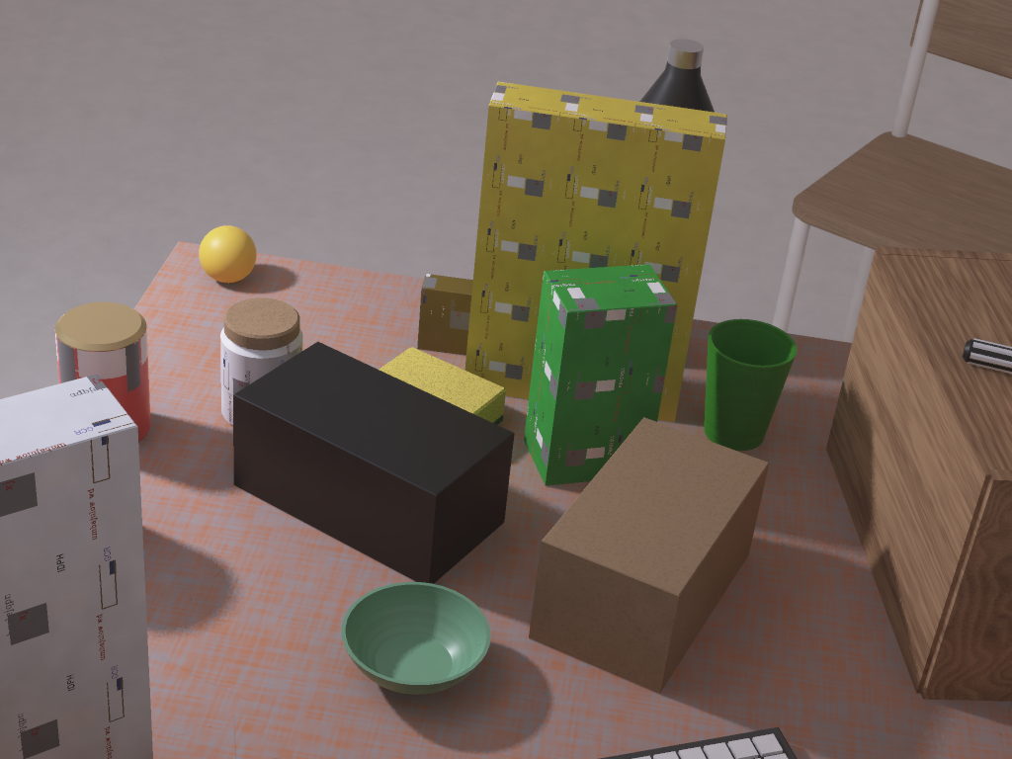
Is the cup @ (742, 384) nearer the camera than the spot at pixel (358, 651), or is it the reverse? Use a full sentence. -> For the cup @ (742, 384) versus the spot at pixel (358, 651), closer to the camera is the spot at pixel (358, 651).
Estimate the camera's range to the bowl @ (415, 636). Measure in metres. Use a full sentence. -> The bowl @ (415, 636) has a depth from the camera of 1.22 m.
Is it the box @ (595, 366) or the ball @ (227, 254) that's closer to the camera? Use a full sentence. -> Between the box @ (595, 366) and the ball @ (227, 254), the one closer to the camera is the box.
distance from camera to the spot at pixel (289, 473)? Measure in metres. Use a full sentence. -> In camera coordinates, the spot at pixel (289, 473) has a depth of 1.31 m.
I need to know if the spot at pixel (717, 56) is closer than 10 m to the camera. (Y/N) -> Y
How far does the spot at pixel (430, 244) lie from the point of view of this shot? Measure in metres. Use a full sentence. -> The camera is separated from the spot at pixel (430, 244) by 3.44 m.
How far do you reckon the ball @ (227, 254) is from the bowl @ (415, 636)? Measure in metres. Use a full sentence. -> The segment joining the ball @ (227, 254) and the bowl @ (415, 636) has a length of 0.53 m.
